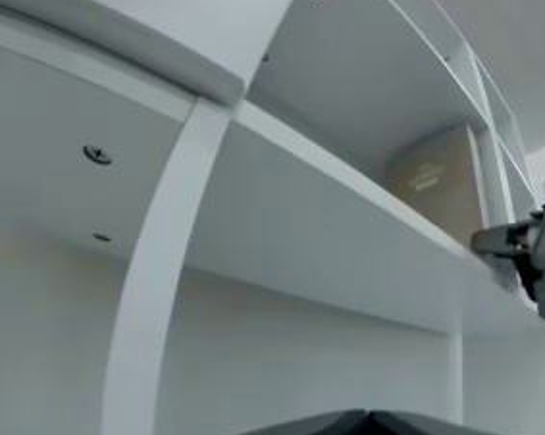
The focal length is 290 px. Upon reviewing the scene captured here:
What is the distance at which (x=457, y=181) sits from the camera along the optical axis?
398mm

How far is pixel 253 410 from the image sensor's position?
1.056 ft

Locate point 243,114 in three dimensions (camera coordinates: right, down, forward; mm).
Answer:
(-15, -49, 141)

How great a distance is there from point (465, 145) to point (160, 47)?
46.8 cm

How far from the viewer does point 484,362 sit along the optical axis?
50.0 cm

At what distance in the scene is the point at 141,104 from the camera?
0.383 ft

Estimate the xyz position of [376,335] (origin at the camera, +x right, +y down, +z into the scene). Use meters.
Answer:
(0.176, 0.208, 0.457)

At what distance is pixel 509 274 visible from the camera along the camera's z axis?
284mm

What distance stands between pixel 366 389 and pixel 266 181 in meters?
0.412

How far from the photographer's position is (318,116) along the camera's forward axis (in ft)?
1.710

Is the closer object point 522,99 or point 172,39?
point 172,39

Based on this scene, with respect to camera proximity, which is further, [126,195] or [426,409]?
[426,409]

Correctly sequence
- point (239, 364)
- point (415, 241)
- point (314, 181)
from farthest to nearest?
point (239, 364), point (415, 241), point (314, 181)

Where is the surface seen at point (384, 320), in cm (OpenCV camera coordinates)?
(19.8, 18.7, 47.7)

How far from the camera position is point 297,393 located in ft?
1.166

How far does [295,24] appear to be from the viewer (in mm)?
385

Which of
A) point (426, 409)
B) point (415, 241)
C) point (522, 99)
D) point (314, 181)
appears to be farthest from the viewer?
point (522, 99)

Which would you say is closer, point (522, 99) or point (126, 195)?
point (126, 195)

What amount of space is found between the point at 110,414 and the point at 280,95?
0.505 meters

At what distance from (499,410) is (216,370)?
620 mm

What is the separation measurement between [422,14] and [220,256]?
0.690 metres

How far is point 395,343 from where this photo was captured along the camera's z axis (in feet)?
1.551

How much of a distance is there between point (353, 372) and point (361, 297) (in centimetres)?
14.6
